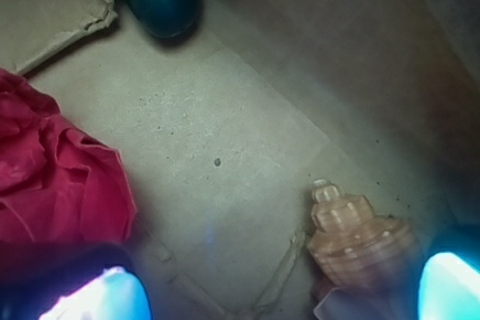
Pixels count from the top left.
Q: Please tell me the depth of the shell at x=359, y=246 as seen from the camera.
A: About 0.095 meters.
